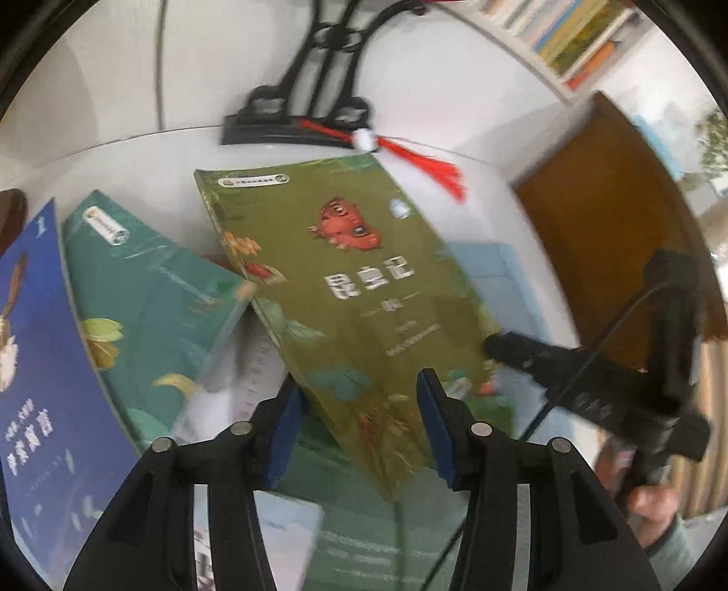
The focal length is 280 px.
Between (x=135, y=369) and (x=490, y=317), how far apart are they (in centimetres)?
23.0

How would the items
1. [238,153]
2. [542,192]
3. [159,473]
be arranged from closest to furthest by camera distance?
[159,473] < [238,153] < [542,192]

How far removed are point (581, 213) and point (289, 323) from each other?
1.425 ft

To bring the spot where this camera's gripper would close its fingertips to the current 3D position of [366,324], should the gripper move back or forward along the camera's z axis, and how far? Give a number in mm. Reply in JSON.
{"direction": "forward", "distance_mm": 26}

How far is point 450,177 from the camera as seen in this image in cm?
29.0

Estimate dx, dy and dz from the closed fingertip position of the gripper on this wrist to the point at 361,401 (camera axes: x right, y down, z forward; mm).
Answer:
(0, 14, 3)

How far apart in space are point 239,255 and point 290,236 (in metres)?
0.037

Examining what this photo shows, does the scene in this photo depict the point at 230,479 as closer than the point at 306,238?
Yes

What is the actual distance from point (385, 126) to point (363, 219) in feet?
0.486

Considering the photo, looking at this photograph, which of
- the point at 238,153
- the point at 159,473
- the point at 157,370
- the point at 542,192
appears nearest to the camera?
the point at 159,473

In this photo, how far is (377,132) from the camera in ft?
0.865

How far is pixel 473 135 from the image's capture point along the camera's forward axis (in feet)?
0.986

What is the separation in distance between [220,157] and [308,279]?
5.55 inches

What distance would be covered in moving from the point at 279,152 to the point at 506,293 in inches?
9.41

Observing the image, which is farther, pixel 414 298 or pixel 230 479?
pixel 414 298

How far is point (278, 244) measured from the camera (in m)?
0.157

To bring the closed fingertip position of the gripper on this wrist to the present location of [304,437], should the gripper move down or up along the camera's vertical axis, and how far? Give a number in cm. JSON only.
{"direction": "down", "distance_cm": 2.8}

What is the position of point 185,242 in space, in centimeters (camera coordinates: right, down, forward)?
(-11.3, -3.9, 15.2)

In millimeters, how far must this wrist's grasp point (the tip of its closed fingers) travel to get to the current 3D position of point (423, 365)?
47

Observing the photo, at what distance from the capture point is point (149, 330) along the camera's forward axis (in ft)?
0.343

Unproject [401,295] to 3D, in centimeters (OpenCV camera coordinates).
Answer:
(2.6, -0.5, 17.7)

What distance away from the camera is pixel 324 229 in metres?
0.177

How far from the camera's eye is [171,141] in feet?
0.575

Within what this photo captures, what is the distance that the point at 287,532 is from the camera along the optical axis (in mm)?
91

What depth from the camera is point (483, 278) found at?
23.0 centimetres

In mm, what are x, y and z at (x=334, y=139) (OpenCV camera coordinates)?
(-25, -153, 230)

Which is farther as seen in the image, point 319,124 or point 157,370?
point 319,124
